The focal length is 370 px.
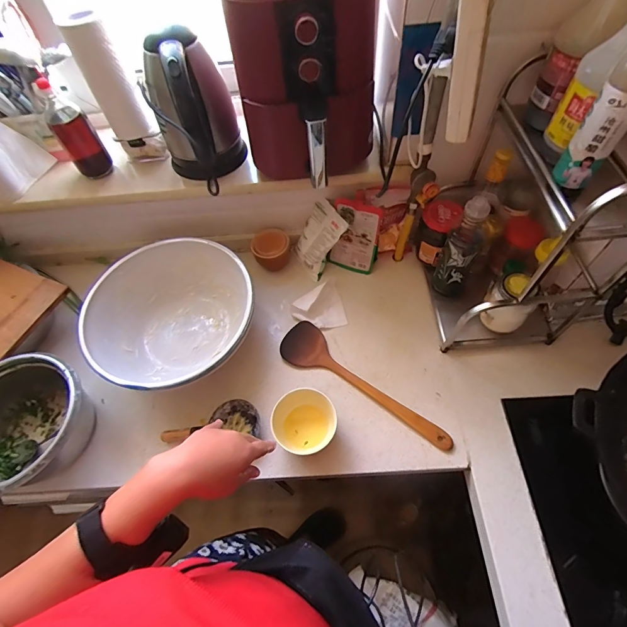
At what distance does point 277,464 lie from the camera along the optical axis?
25.55 inches

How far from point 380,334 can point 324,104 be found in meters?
0.45

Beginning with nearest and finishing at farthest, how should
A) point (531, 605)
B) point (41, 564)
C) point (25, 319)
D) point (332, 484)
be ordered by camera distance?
1. point (41, 564)
2. point (531, 605)
3. point (25, 319)
4. point (332, 484)

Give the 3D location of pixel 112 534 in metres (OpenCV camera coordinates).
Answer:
(-0.192, 0.211, 0.349)

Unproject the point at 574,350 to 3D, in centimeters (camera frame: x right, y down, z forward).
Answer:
(52.7, 7.6, 73.7)

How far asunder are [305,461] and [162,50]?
2.353 feet

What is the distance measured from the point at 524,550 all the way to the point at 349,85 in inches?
31.13

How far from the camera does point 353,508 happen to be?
1259 mm

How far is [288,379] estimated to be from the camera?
2.418 ft

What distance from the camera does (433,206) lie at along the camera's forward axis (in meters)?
0.74

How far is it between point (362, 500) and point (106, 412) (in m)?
0.90

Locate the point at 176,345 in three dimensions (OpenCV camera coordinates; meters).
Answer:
(-0.294, 0.068, 0.786)

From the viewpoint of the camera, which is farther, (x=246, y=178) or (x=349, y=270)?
(x=349, y=270)

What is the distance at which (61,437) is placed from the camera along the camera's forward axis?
593mm

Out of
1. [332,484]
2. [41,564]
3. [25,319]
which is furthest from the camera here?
[332,484]

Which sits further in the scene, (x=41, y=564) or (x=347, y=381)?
(x=347, y=381)

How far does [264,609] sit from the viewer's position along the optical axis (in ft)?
1.06

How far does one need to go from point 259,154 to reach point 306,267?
270 mm

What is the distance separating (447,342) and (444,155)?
358 millimetres

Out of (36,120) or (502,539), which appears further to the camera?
(36,120)

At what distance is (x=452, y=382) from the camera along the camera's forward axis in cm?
70.9

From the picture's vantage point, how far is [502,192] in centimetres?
73.3

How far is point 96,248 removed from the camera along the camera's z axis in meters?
0.91
